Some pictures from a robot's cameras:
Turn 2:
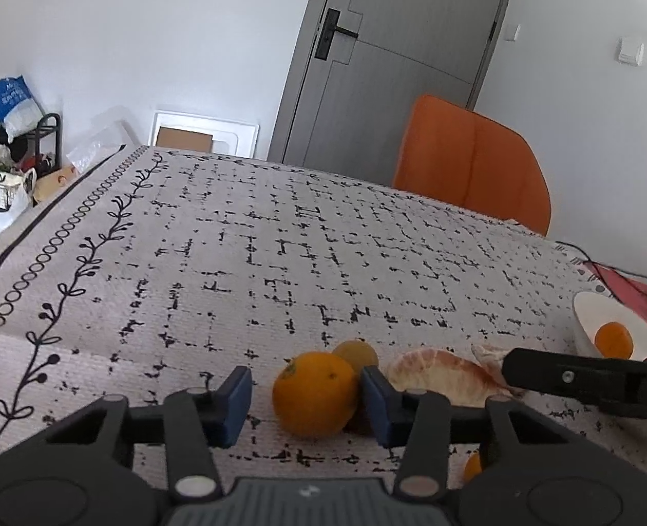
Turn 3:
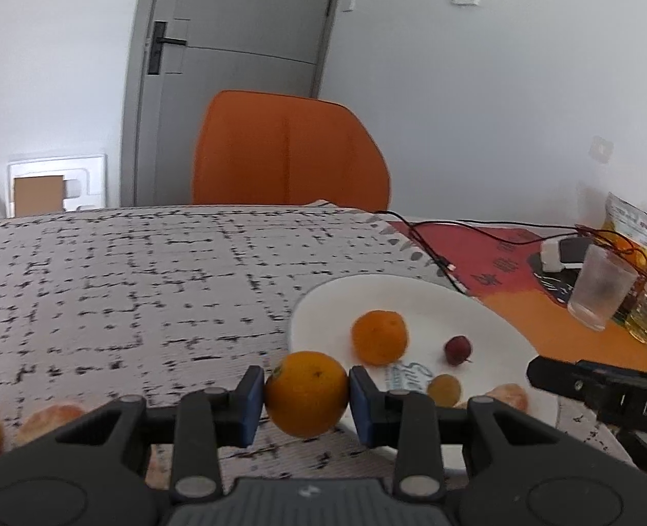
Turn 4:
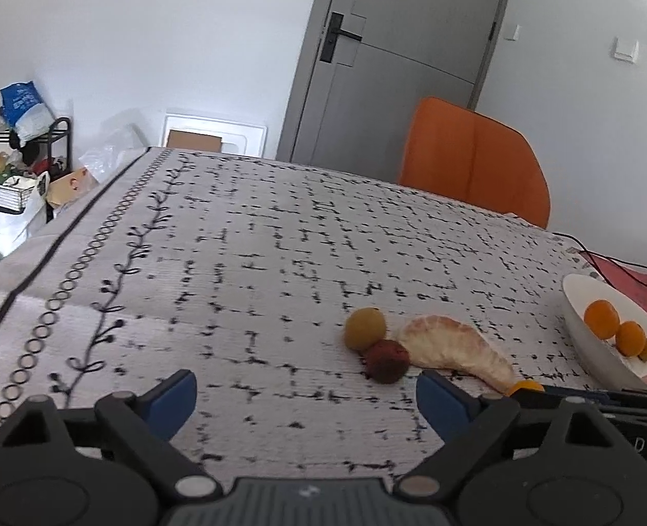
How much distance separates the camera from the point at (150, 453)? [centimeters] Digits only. 6.3
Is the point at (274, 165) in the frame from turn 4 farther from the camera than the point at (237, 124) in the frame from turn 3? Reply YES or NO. NO
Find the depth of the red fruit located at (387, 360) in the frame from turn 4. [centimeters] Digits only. 20.5
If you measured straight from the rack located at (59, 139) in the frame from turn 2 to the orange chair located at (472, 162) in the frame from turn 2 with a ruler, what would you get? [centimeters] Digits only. 168.7
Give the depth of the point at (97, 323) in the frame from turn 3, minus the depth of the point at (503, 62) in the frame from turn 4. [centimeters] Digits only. -122.3
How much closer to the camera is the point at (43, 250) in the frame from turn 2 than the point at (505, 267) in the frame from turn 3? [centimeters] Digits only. 35.6
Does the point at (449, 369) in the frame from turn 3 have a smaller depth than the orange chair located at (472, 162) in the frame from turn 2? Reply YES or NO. YES
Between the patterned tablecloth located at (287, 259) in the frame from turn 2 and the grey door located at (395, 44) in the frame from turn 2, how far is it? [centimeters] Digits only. 156.5
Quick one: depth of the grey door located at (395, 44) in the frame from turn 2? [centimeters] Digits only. 146.1
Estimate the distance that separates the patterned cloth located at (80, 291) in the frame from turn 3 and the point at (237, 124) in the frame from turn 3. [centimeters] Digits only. 52.5
